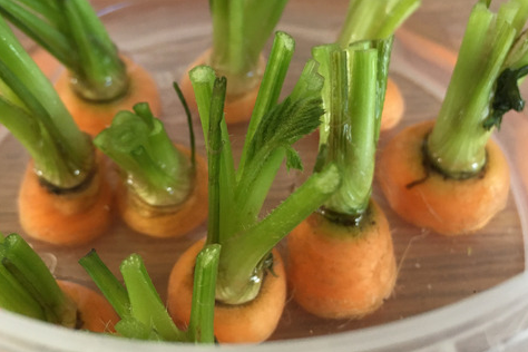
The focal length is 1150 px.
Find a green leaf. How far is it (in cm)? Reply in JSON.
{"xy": [508, 94], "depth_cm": 26.8}
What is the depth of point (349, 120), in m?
0.247
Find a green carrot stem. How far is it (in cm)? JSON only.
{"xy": [8, 79], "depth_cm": 26.1}
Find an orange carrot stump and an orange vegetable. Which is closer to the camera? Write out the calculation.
Orange carrot stump: at (248, 193), depth: about 24.3 cm
Orange vegetable: at (349, 215), depth: about 26.9 cm
Comparison: 24.3 < 26.9
Closer to the camera: orange carrot stump
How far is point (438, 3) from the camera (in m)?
0.328
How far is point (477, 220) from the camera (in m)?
0.289
